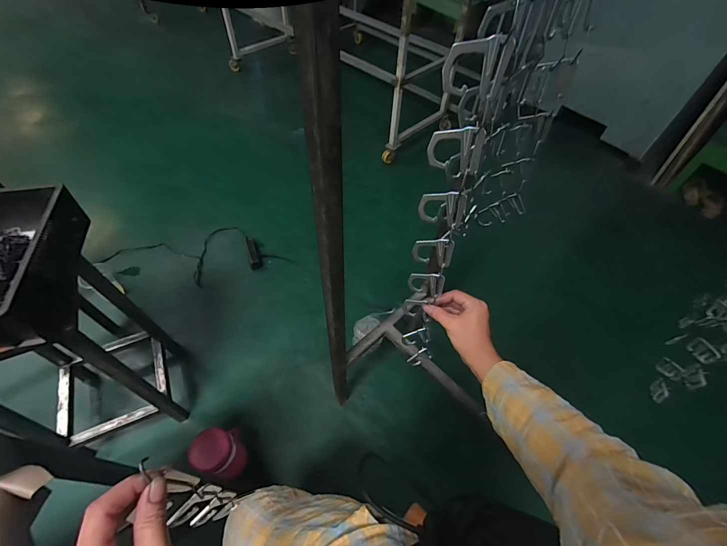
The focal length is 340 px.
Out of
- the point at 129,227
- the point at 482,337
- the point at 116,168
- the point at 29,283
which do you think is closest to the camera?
the point at 482,337

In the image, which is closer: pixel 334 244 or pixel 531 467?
pixel 531 467

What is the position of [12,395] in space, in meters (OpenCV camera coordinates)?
(-1.232, 0.429, 1.202)

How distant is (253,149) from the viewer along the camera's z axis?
214.7cm

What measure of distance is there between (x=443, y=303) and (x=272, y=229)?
1470 millimetres

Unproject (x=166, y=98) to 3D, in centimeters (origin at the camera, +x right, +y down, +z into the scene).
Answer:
(-133.9, -118.3, 232.6)

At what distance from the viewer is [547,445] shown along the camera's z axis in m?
0.345

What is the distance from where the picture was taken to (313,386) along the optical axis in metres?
1.300

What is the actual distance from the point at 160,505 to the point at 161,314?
4.247 feet

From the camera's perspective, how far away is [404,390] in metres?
1.192

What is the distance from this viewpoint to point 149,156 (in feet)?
6.159

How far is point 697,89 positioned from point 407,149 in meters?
1.369

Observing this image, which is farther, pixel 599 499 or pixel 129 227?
pixel 129 227

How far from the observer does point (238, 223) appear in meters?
1.779

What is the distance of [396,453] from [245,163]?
5.734 ft

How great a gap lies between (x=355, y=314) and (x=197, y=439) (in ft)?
2.422

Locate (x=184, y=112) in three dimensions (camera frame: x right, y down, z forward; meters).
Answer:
(-1.188, -1.068, 2.276)

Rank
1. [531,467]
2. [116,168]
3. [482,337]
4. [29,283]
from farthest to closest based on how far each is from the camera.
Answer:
[116,168] > [29,283] > [482,337] > [531,467]

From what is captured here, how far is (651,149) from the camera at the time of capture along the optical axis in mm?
1886

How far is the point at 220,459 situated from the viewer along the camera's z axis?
2.927 ft

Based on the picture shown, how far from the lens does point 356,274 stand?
1491 millimetres

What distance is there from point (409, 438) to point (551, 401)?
2.878 feet

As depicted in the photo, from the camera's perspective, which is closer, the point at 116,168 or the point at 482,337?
the point at 482,337
